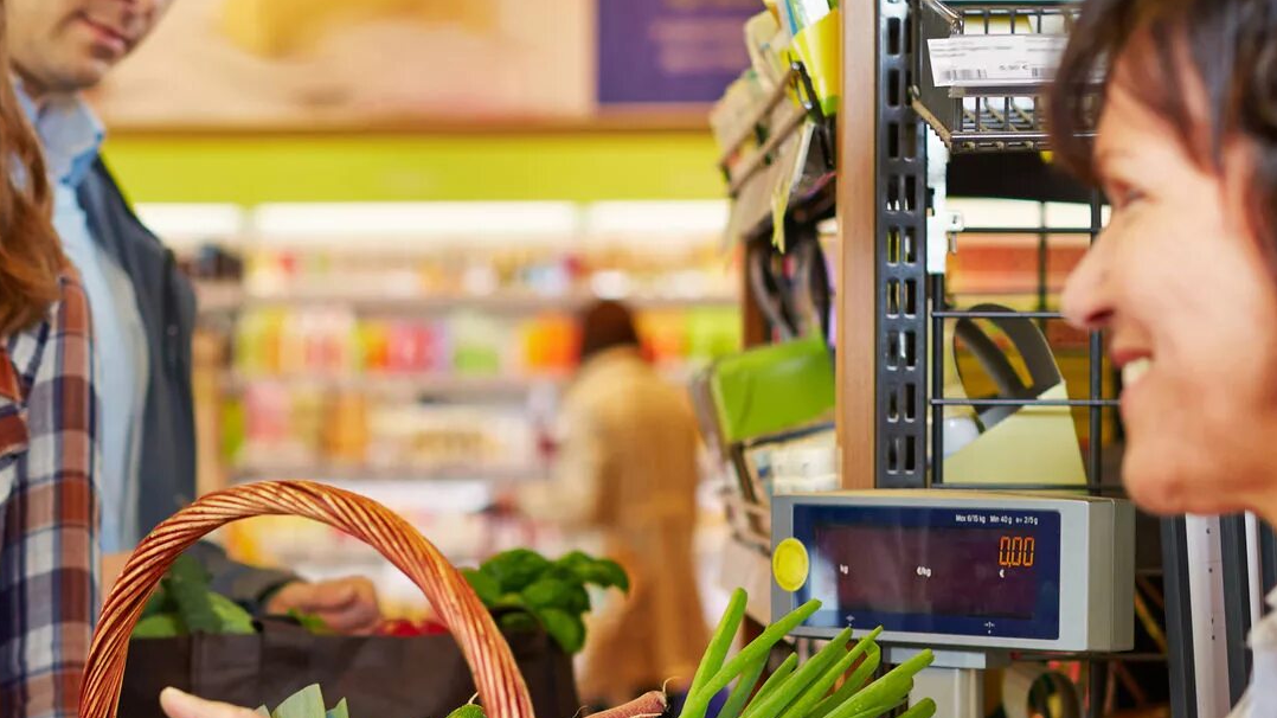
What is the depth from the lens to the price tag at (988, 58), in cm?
187.2
